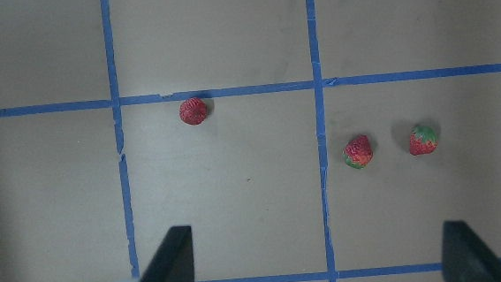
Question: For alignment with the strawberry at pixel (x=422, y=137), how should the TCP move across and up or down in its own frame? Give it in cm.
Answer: Right 14.3 centimeters, down 3.3 centimeters.

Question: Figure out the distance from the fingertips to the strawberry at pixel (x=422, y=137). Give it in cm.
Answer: Around 34.0 centimeters.

